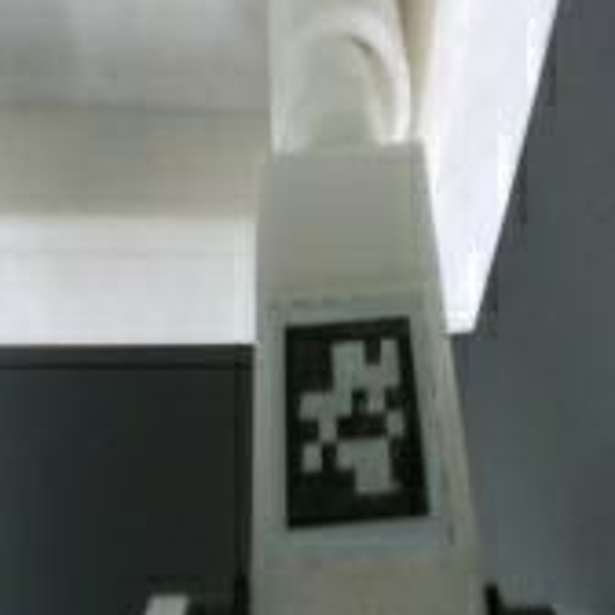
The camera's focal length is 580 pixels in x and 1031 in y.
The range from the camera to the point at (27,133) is 157 millimeters.
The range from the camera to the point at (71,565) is 267 millimeters.
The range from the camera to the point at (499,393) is 234 millimeters.
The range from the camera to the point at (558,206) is 193 millimeters.
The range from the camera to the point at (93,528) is 255 millimeters.
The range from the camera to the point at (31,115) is 160 millimeters.
